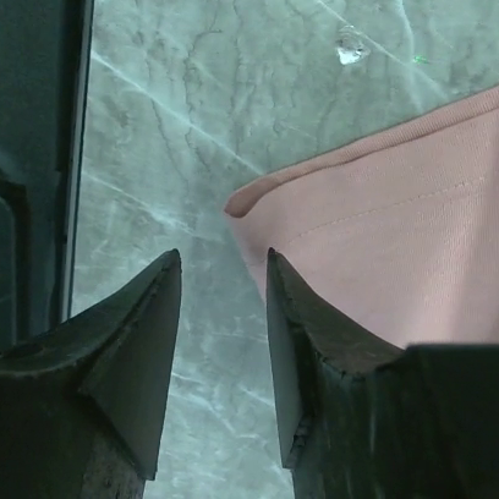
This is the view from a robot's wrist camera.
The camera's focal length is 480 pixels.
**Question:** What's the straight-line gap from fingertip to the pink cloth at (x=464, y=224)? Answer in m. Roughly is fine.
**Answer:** 0.08 m

